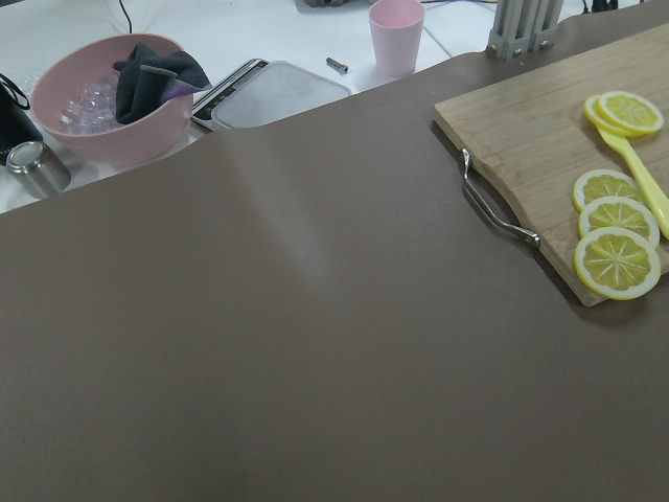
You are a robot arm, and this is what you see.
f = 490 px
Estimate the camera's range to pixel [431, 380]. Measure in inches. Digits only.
13.7

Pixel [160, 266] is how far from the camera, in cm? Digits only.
42.6

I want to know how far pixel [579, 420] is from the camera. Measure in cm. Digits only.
32.4

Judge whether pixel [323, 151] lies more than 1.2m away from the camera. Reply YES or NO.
NO

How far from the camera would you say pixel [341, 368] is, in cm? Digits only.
36.0

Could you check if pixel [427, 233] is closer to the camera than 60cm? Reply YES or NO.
YES

